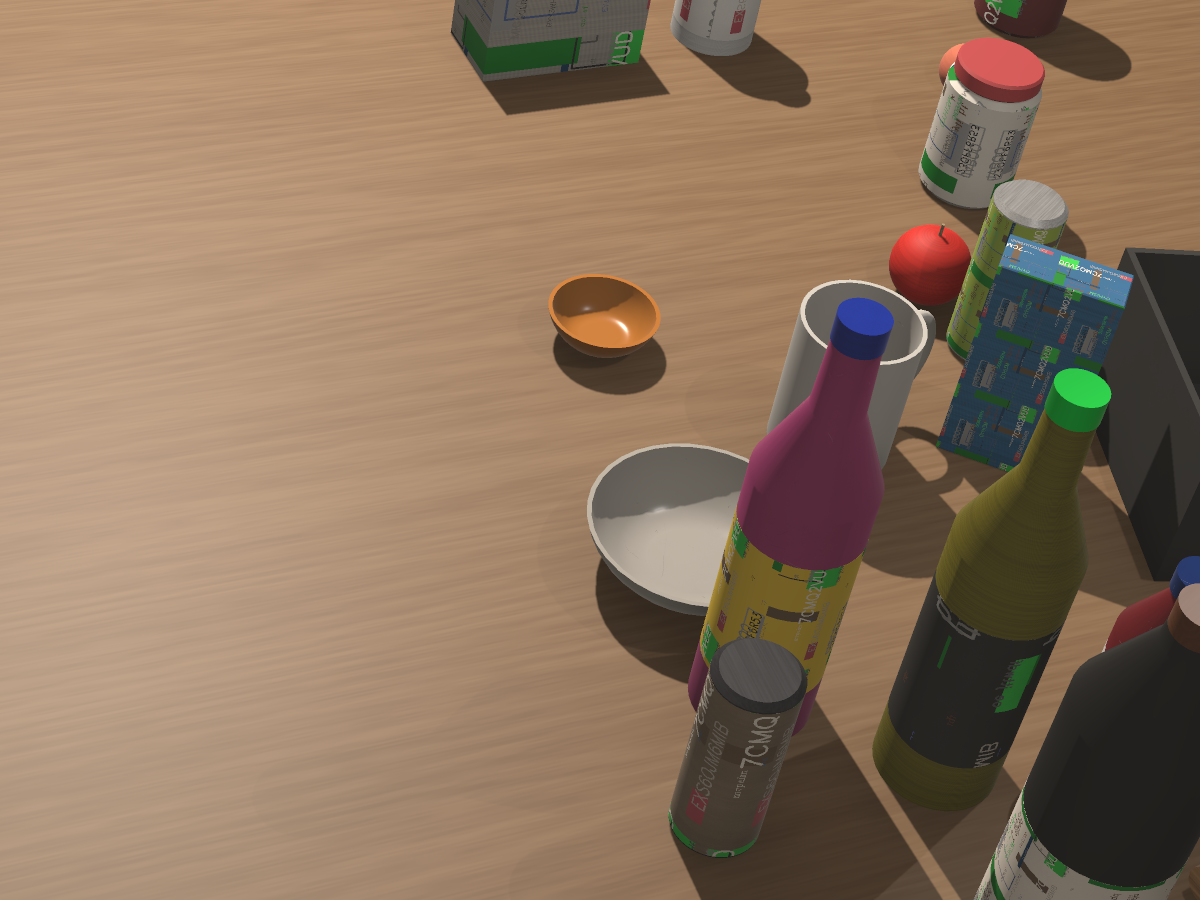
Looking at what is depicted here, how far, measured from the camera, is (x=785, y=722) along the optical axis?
1.259m

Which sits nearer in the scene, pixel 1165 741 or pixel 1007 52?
pixel 1165 741

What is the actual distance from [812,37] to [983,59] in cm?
23.5

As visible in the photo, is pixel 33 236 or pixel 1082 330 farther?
pixel 33 236

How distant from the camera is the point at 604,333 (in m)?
1.648

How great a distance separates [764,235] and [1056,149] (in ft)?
0.974

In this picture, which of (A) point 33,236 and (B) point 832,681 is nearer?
(B) point 832,681

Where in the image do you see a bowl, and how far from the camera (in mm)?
(603,315), 1661 mm

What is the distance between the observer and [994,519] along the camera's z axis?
1260 millimetres

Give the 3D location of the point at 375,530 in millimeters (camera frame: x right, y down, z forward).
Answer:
(-140, 50, 1481)

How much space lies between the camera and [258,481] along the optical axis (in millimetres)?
1496

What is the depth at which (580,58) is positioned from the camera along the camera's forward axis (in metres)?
1.877

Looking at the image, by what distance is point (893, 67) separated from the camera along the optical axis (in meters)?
1.961

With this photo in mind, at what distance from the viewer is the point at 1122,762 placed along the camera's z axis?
1.117 m

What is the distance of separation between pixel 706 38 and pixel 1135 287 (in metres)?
0.477

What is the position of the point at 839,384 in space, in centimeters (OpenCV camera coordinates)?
(12.5, -3.4, 124.1)

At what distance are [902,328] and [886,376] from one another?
65mm

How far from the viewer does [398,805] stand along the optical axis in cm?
132.8
